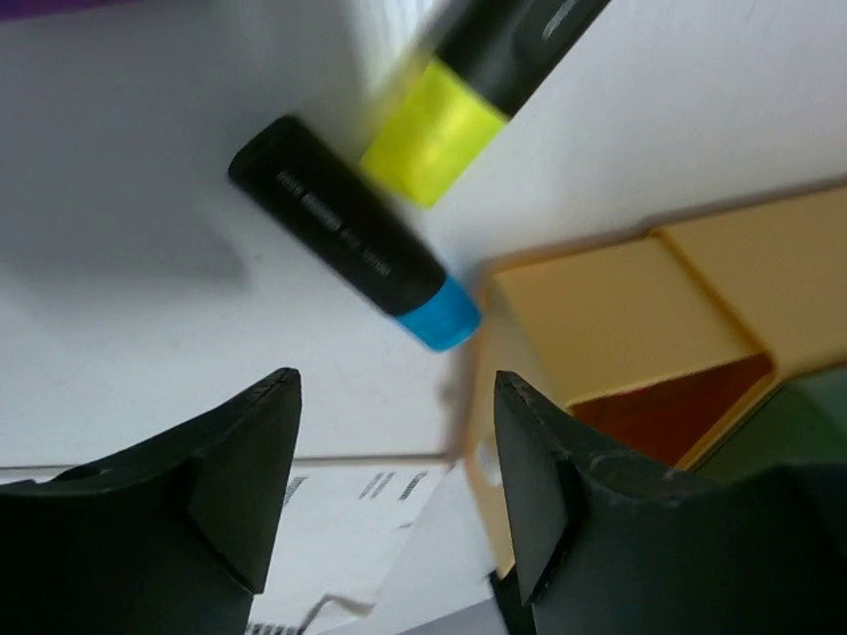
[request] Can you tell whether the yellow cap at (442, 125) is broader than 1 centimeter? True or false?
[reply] True
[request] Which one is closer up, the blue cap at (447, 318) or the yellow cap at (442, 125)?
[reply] The yellow cap
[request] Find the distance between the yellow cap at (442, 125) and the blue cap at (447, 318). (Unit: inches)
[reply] 3.0 inches
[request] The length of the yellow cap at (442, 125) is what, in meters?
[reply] 0.033 meters
